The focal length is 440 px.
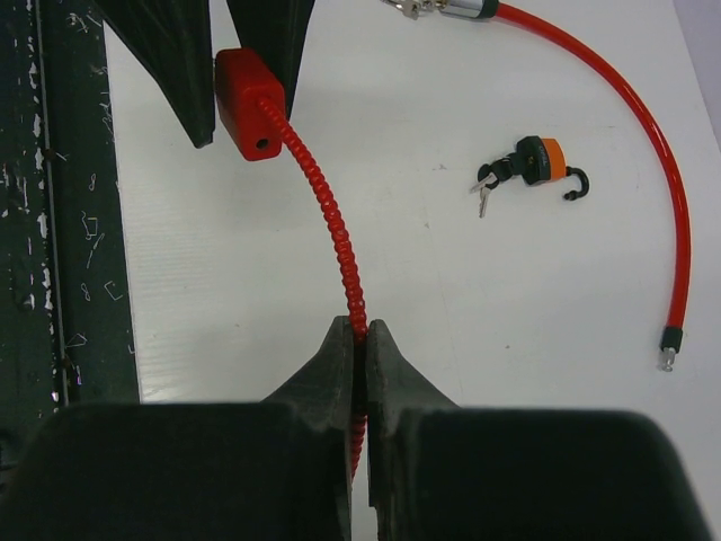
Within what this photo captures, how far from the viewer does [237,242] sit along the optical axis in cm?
32.3

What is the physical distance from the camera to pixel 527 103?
46.0 cm

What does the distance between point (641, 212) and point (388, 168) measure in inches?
12.27

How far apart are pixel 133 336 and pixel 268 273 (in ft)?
0.325

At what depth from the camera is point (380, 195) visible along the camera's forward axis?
1.227ft

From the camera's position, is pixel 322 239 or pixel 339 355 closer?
pixel 339 355

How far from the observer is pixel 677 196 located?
0.511m

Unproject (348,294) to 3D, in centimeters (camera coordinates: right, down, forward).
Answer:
(-0.5, 0.6, 13.0)

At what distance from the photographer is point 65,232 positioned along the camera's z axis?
0.289 meters

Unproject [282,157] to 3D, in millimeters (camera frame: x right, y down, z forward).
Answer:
(-65, -94, 349)

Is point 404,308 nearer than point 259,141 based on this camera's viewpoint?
No

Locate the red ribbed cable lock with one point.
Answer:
(328, 203)

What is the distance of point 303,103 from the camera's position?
0.366 metres

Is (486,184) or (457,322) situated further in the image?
(486,184)

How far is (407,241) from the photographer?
375 mm

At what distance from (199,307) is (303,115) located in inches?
6.95

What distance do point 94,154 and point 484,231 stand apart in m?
0.320

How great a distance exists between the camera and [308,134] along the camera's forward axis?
0.362 metres
